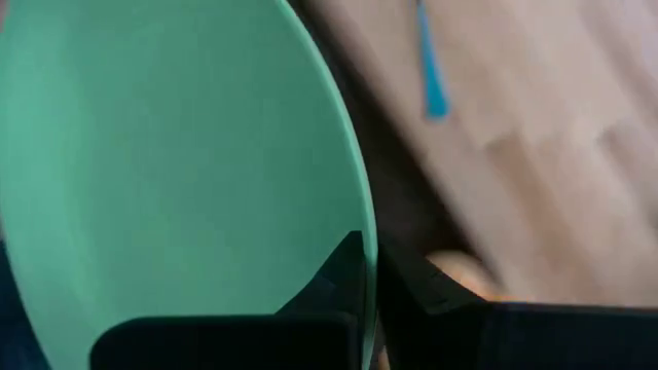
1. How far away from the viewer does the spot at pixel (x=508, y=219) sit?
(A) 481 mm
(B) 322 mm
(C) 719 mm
B
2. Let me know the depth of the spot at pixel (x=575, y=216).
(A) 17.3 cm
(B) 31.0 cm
B
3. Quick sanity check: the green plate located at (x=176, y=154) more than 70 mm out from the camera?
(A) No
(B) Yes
B
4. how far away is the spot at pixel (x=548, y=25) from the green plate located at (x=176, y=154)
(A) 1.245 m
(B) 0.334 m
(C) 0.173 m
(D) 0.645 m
B
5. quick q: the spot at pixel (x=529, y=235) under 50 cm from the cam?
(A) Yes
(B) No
A
